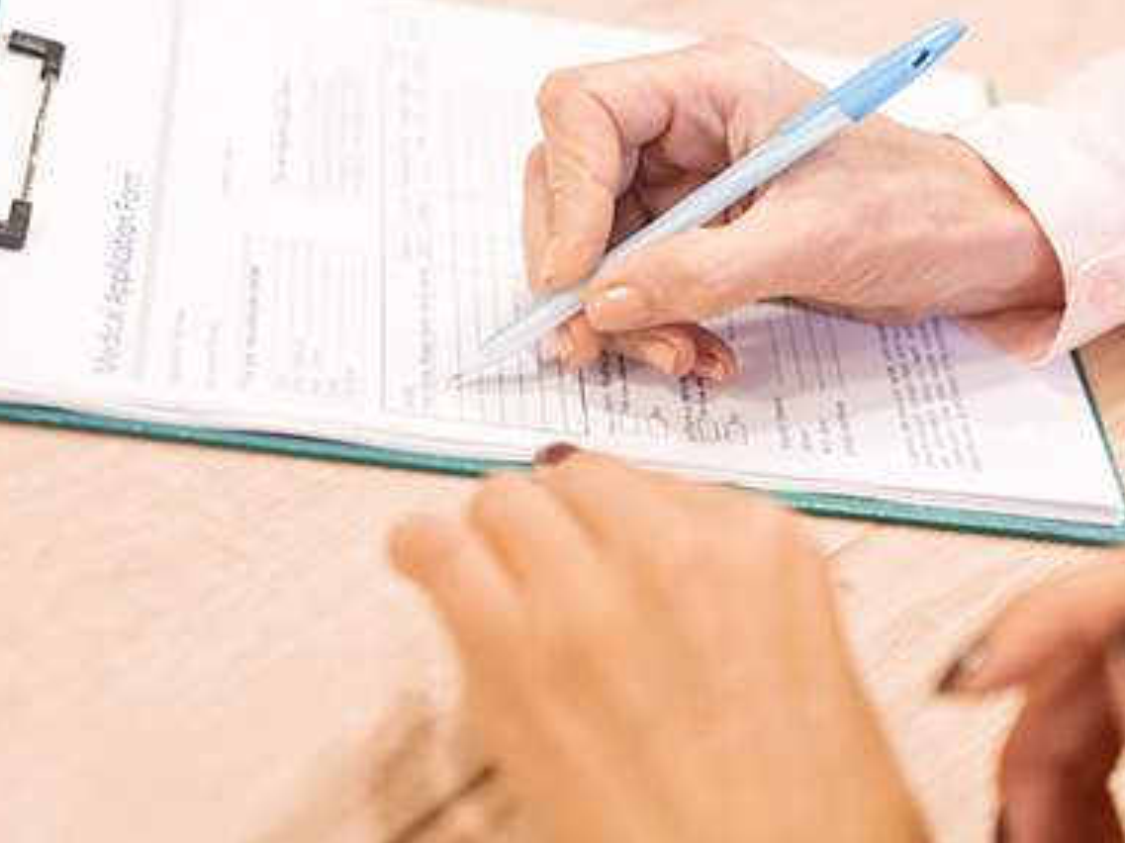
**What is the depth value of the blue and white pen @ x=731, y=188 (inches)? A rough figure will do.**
25 inches.

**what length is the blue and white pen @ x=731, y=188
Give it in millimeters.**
150 millimeters.

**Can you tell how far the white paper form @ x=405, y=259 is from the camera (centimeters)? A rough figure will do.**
65 centimeters.

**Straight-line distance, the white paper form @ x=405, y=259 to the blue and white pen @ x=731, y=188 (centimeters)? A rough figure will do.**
8 centimeters.

